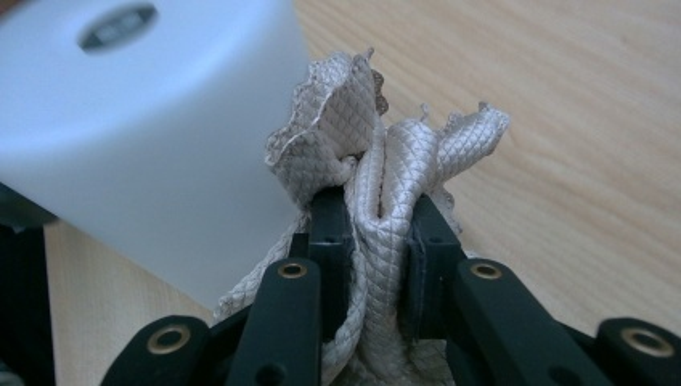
Input: What distance is there between the spot at x=395, y=362 and the cylinder @ x=135, y=121? (in m)
Output: 0.079 meters.
Input: Find a bunched beige quilted cloth and give the pixel.
Output: x=386, y=176
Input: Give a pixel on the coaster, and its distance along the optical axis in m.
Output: I don't see a coaster.
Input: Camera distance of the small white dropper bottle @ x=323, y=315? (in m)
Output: This photo doesn't show any small white dropper bottle.
Input: Depth reading at the spot at x=252, y=39? (in m)
Output: 0.075 meters.
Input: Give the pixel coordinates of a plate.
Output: I can't find the plate in this picture.
